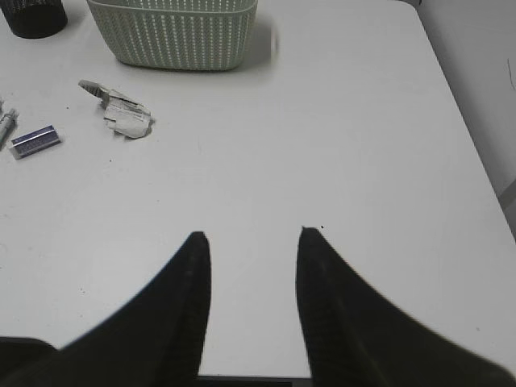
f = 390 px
The displacement from the fingertips to the basket seen at (173, 33) in the end-effector frame is 87 millimetres to the left, 36 millimetres up and 390 millimetres forward.
Taken left-right from the claw, the eraser seen at (35, 141) is located 224 millimetres to the left.
Measured at the fingertips, my distance to the waste paper seen at (122, 113) is 380 millimetres.
The along-axis distance from the fingertips to the eraser seen at (35, 141) works out to 300 millimetres.
